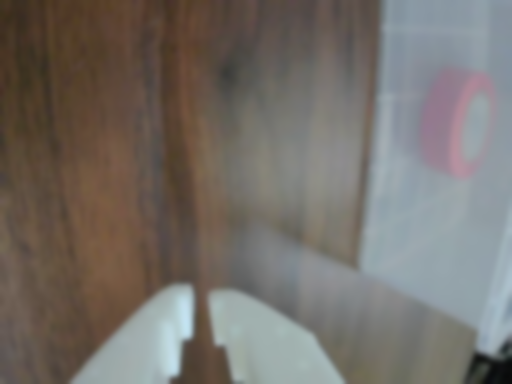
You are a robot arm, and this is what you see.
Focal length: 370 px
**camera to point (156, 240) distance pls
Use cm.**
Approximately 12.6 centimeters.

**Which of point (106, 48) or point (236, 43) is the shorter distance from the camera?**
The closer one is point (106, 48).

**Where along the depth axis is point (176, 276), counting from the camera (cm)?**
Estimated at 13.4 centimeters.

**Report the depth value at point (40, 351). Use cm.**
10.7 centimeters from the camera.

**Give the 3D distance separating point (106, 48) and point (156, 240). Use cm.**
Looks like 6.8 centimeters.

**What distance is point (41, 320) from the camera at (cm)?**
Estimated at 10.5 centimeters.

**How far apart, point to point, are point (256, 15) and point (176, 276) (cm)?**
Approximately 10.1 centimeters.

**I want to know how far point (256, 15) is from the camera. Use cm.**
Looks like 12.0 centimeters.

